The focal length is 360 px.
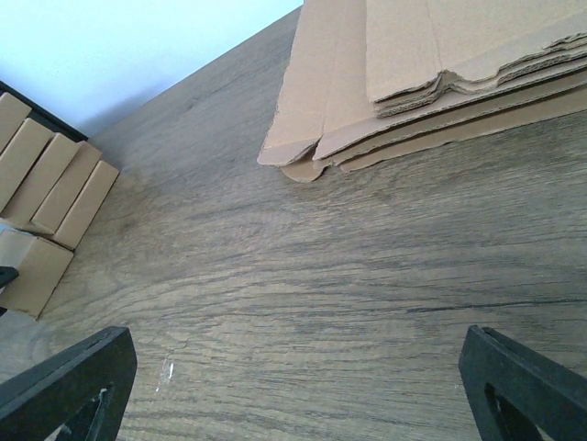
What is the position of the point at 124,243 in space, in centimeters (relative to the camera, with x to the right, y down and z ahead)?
(-19.9, 2.8, 42.4)

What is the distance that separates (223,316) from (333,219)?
0.110 metres

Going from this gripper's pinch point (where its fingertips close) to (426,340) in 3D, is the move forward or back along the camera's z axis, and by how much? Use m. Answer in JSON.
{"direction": "forward", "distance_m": 0.082}

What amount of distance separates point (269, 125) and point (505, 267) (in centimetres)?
25.7

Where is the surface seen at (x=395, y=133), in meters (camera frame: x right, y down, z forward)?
(0.061, -0.051, 0.210)

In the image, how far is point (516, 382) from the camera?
2.84 inches

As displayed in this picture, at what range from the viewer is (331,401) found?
19.1cm

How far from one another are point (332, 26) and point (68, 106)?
0.617 m

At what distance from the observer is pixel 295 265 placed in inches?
9.92

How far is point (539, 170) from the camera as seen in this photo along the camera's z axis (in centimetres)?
18.4

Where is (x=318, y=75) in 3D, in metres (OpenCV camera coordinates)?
(0.025, -0.136, 0.335)

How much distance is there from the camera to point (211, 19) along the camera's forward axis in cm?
52.4

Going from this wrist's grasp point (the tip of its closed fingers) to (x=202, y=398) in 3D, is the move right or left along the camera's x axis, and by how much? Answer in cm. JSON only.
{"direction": "left", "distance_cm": 6.3}

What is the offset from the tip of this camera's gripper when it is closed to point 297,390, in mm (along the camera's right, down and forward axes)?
(2, 63, 110)

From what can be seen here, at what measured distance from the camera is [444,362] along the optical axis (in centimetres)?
16.8

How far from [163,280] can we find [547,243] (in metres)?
0.301

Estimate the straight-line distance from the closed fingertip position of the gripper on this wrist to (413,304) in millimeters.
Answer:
114

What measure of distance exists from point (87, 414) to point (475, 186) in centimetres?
20.3

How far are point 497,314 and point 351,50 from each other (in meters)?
0.256

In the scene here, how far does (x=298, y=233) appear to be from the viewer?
0.265 metres

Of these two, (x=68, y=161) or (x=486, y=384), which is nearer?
(x=486, y=384)

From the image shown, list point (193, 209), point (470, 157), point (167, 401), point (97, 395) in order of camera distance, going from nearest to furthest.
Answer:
point (97, 395) < point (470, 157) < point (167, 401) < point (193, 209)

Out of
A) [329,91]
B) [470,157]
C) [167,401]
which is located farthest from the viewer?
[329,91]

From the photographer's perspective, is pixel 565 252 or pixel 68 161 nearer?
pixel 565 252

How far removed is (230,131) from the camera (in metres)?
0.403

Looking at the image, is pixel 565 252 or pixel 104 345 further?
pixel 565 252

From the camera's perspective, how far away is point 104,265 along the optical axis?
16.92 inches
